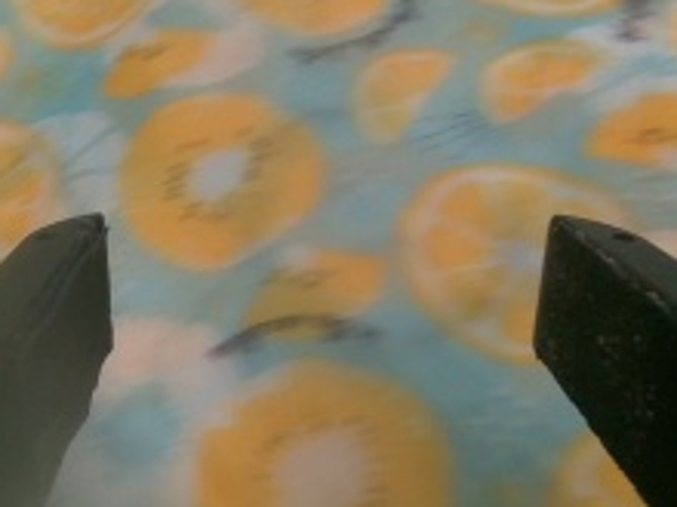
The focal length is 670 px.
Of point x=438, y=29 and point x=623, y=216, the shallower in depth is point x=623, y=216.
Of point x=407, y=459 and point x=96, y=299, the shallower in depth is point x=96, y=299.
Of point x=183, y=330 and point x=555, y=333, the shallower in depth is point x=555, y=333.
Measured from the camera, point x=189, y=351 is 13.7 cm away.
Measured point to point, point x=183, y=330 and point x=623, y=216 are 9.6 cm apart.
The distance of point x=189, y=351 from point x=555, y=333 is about 7.3 cm.
Measured in 3D, the distance from point x=96, y=299 to point x=407, y=459 is 6.5 cm.
